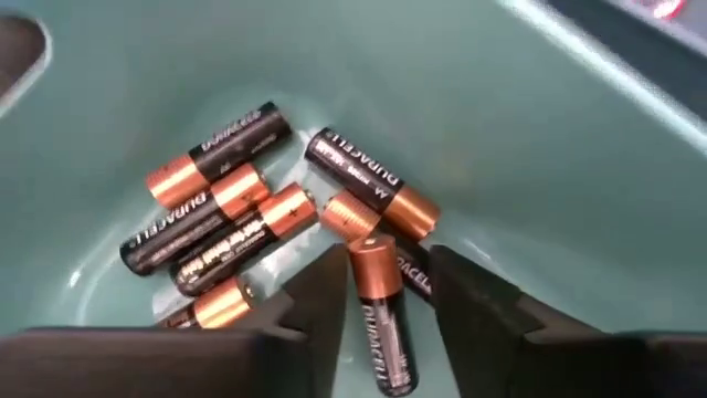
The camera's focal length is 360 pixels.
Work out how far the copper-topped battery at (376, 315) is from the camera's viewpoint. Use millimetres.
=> 100 millimetres
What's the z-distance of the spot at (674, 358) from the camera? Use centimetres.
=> 3.5 centimetres
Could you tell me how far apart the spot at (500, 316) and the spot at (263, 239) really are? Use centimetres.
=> 7.1 centimetres
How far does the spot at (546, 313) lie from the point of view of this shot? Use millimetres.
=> 66 millimetres
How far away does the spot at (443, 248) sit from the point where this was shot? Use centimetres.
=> 10.1 centimetres
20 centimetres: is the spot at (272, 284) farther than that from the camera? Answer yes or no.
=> no
